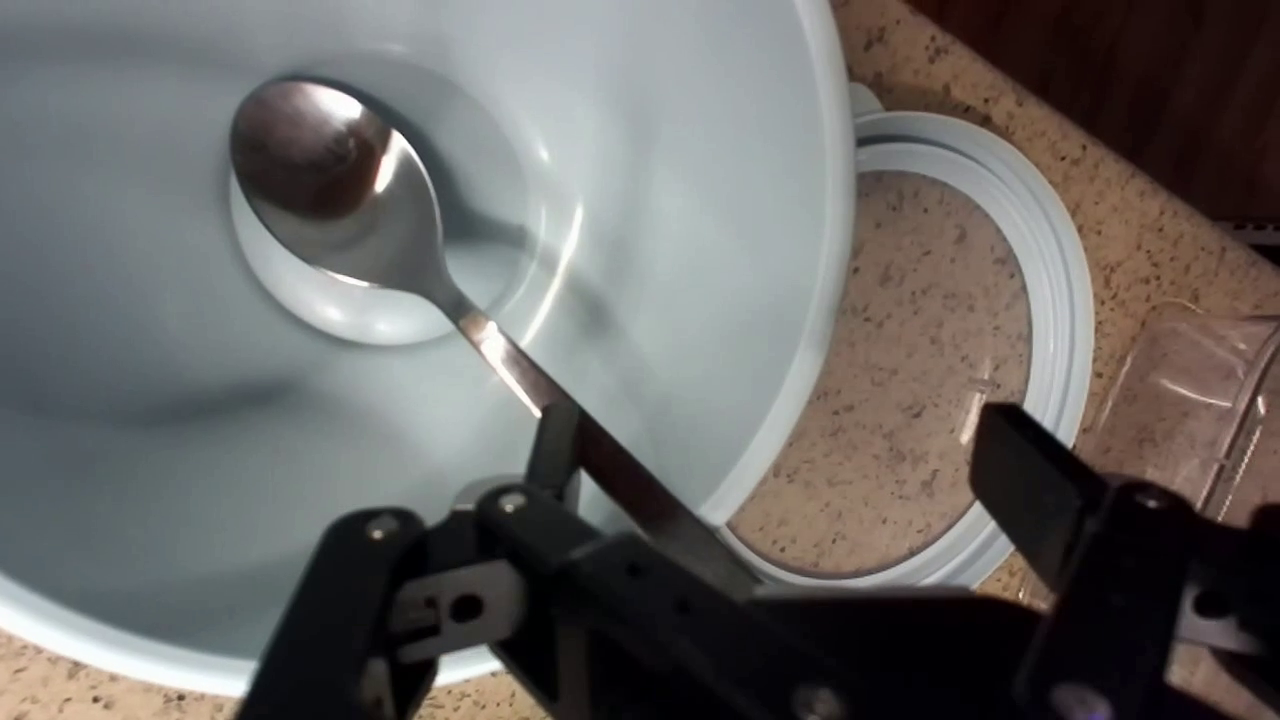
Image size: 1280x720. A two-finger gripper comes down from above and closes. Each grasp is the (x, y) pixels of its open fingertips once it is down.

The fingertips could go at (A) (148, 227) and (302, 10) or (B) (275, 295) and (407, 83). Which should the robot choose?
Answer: B

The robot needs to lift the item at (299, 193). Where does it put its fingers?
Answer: [[218, 233], [459, 177]]

